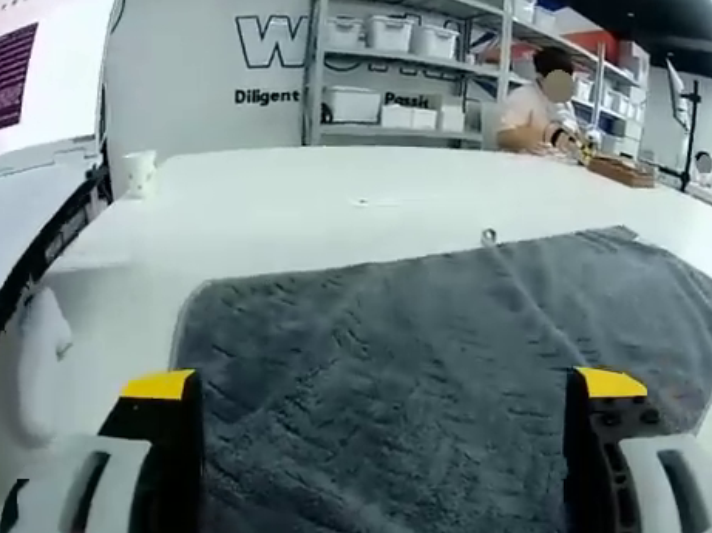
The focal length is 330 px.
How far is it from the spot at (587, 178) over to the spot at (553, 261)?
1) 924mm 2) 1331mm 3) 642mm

1) 924mm

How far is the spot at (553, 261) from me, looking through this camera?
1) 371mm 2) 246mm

1) 371mm

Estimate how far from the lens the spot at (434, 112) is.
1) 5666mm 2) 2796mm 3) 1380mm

2) 2796mm

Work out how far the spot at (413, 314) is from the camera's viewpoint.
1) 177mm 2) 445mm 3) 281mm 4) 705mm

3) 281mm

